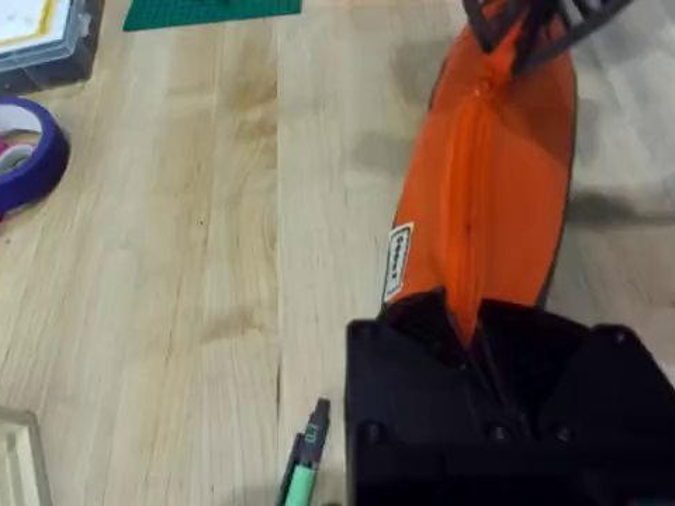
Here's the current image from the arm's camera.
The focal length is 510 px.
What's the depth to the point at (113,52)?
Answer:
About 445 mm
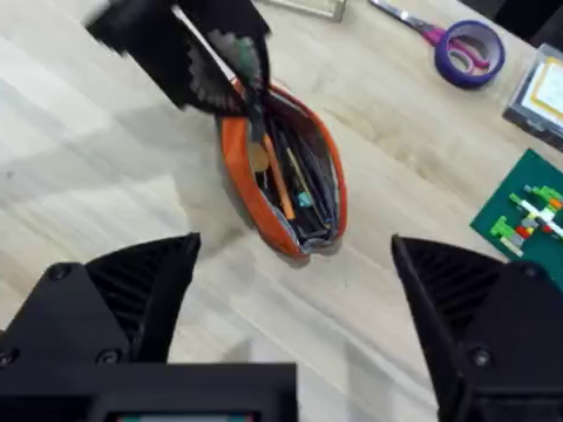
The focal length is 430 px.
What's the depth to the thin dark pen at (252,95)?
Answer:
About 337 mm
